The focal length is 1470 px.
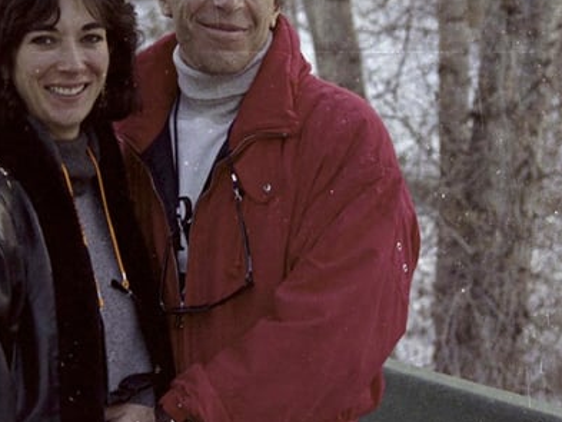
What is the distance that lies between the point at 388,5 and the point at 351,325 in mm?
7039

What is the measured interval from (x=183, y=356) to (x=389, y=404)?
0.85 m

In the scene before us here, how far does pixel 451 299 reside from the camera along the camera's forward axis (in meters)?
7.99

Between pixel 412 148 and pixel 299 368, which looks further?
pixel 412 148

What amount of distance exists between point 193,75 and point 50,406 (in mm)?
670

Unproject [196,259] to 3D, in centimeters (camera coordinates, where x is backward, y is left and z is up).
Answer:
(-226, 13, -7)

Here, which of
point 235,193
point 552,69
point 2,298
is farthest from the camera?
point 552,69

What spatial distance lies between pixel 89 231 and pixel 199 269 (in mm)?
196

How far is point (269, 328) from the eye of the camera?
2.14 m

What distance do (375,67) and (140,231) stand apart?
6732mm

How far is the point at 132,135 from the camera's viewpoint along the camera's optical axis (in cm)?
236

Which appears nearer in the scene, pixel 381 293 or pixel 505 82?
pixel 381 293

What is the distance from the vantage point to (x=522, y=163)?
308 inches

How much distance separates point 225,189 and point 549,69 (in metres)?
5.58

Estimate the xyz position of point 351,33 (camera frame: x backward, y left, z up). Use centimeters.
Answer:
(-785, -37, 94)

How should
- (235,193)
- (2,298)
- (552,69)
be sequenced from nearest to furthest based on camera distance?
(2,298) < (235,193) < (552,69)

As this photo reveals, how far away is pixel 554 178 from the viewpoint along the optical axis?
8387mm

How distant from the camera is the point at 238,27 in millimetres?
2363

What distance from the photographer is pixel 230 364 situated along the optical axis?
2.15 meters

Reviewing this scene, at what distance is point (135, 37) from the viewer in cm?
224

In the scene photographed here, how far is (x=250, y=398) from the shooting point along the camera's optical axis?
2.13m

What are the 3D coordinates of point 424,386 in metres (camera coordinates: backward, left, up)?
(-2.93, -0.28, -0.35)

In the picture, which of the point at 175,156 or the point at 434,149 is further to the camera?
the point at 434,149
